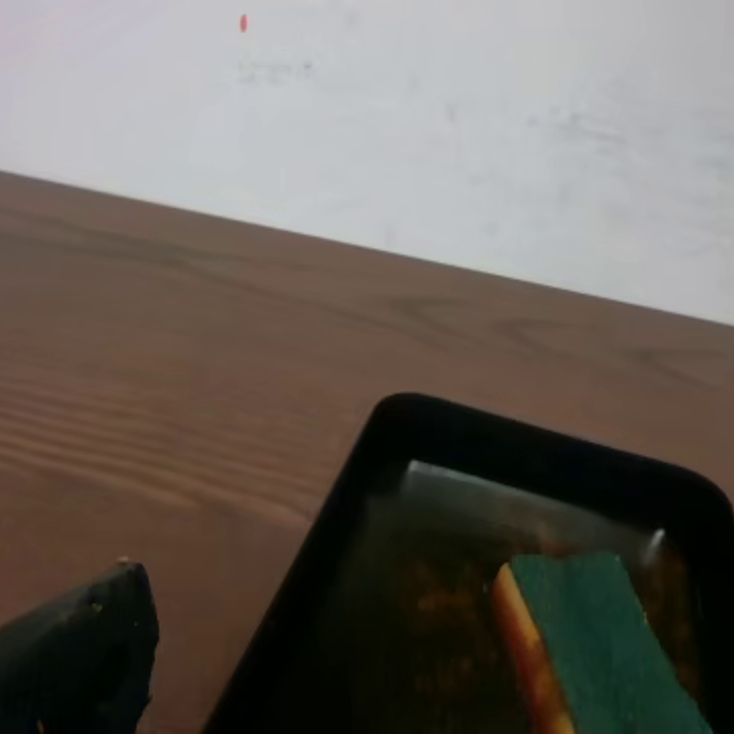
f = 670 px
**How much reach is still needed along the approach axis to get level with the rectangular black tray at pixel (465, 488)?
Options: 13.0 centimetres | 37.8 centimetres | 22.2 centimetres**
22.2 centimetres

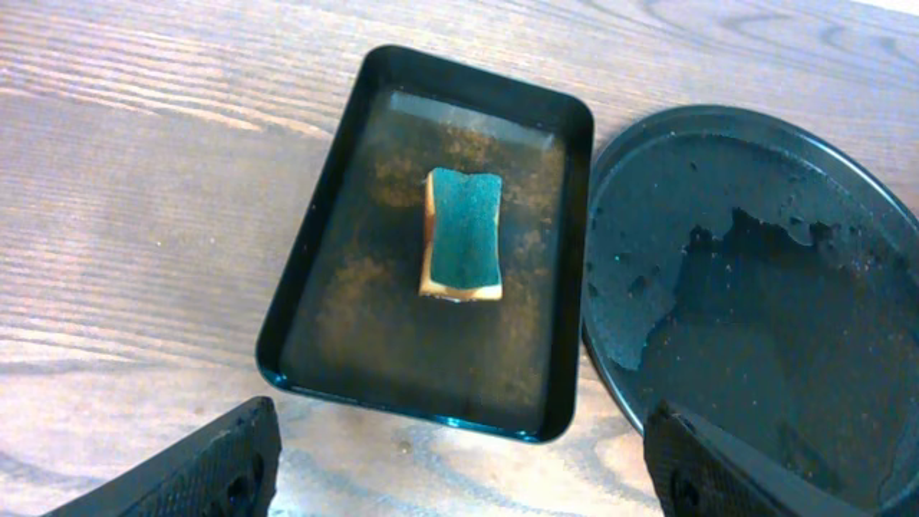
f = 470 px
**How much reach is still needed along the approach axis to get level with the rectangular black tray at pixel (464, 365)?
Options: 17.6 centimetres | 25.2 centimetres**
17.6 centimetres

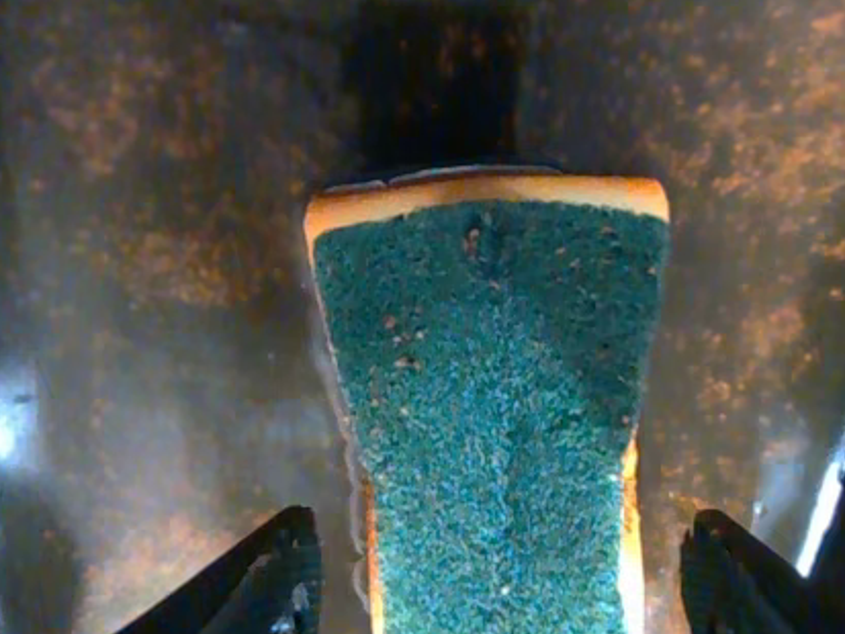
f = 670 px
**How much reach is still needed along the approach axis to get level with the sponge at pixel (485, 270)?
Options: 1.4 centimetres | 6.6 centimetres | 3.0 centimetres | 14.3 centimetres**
1.4 centimetres

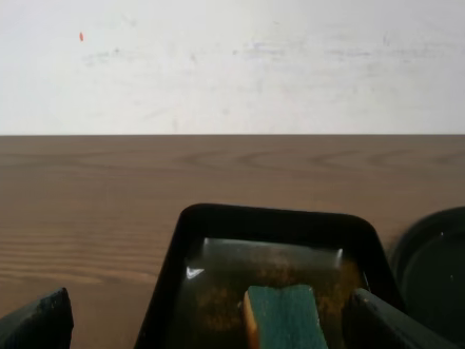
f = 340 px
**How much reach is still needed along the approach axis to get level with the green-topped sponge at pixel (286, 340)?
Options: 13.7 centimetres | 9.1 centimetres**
9.1 centimetres

